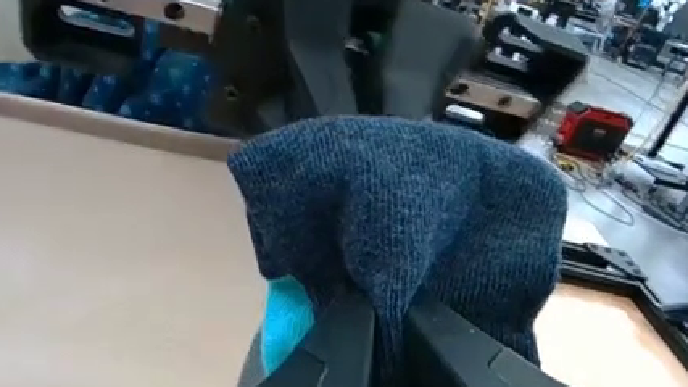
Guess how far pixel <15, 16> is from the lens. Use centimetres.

~45.8 centimetres.

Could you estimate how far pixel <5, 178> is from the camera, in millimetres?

~220 millimetres.

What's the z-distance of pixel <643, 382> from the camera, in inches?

~19.3 inches.

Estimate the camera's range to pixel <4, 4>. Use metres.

~0.448 metres.

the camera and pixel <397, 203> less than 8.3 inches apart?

Yes.

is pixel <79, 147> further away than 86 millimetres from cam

Yes.

